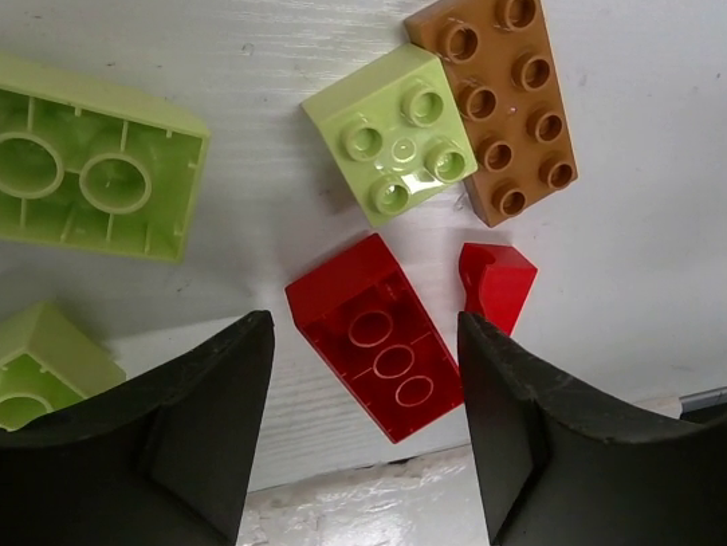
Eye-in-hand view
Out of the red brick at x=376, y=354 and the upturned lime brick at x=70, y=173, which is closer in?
the upturned lime brick

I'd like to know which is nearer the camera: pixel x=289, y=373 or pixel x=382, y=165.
pixel x=382, y=165

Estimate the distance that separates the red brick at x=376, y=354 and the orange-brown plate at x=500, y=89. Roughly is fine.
8 cm

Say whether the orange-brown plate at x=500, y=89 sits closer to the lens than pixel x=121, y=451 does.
no

